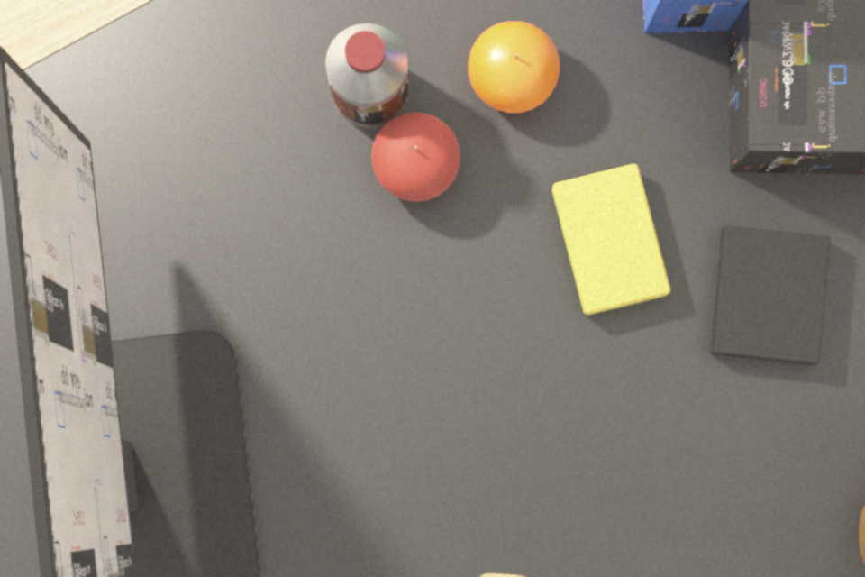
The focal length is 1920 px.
distance from camera to the bottle at (368,75)?
4.8 feet.
Find the distance between the surface at (295,556) and the bottle at (368,75).
1.3 feet.
Find the real distance, not the image one, between the surface at (152,290) and the sponge at (610,240).
1.2 feet.
If I drew a straight line from the surface at (787,66) to the surface at (851,132), how long would it be?
0.2 feet.
